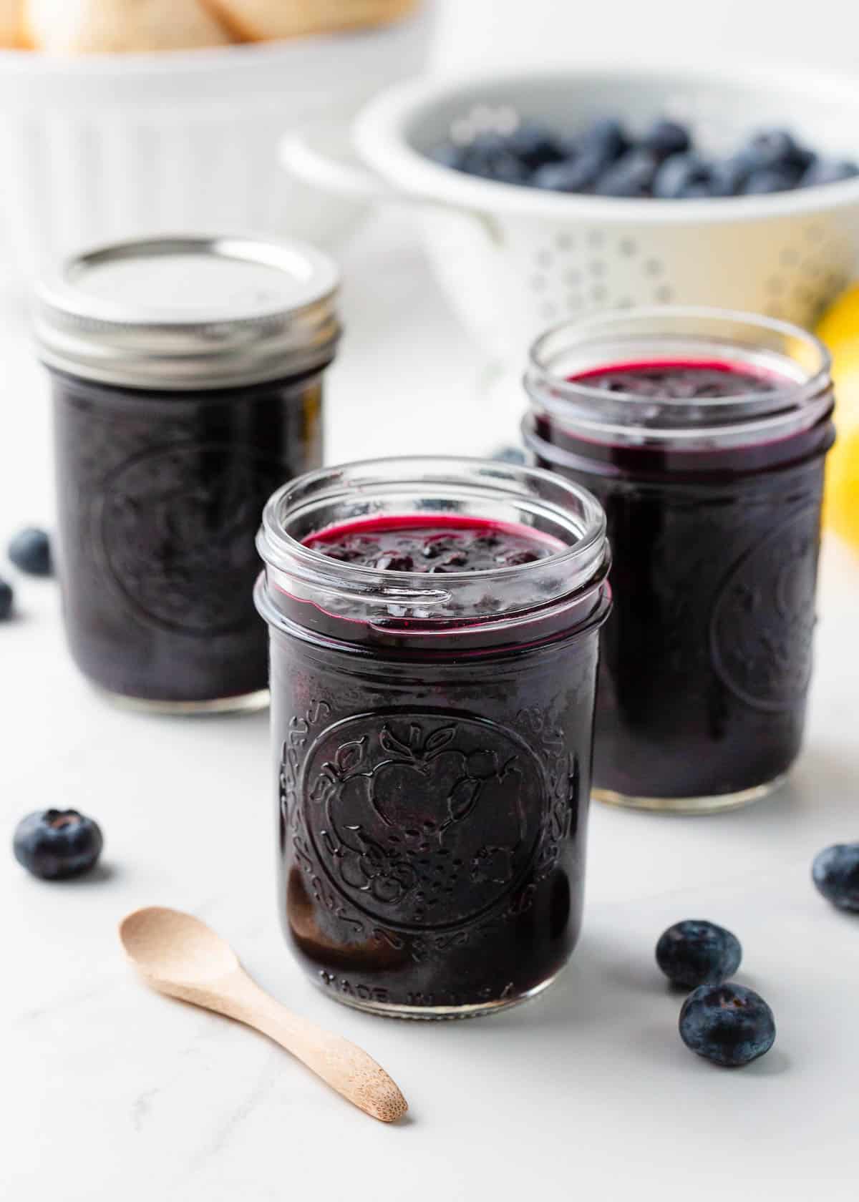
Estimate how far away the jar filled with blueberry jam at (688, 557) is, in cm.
72.9
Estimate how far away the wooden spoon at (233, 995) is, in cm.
67.6
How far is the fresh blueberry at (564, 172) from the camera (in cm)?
93.2
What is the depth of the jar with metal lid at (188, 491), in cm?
76.8
